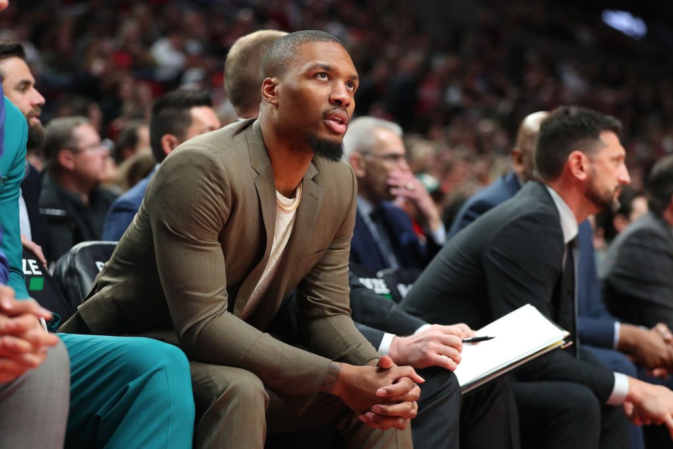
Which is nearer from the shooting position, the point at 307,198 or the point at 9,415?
the point at 9,415

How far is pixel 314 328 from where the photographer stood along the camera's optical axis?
92.0 inches

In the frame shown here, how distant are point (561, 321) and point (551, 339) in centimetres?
68

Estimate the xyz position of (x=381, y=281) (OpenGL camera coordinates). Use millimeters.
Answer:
(181, -227, -3504)

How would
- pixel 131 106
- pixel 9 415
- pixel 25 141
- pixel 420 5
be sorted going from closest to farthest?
1. pixel 9 415
2. pixel 25 141
3. pixel 131 106
4. pixel 420 5

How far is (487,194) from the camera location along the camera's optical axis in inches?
159

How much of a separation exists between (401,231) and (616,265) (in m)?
1.03

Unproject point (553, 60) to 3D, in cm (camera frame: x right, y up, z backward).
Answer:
(382, 290, -1540)

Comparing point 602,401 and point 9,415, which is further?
point 602,401

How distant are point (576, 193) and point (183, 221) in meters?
1.79

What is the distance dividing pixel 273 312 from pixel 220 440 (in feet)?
1.63

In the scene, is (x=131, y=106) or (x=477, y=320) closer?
(x=477, y=320)

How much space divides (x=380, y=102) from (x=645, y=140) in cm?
416

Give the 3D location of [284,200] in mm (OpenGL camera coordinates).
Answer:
(-134, 62, -2244)

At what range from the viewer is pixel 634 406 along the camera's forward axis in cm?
298

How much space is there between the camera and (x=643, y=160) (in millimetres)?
11383

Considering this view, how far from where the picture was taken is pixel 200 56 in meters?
9.76

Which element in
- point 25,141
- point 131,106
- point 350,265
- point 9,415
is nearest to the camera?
point 9,415

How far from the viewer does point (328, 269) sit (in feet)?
7.77

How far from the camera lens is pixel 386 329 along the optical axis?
2.85 meters

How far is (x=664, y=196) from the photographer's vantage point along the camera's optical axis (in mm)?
4129

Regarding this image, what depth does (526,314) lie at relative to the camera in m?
2.57

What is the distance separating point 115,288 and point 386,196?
237cm
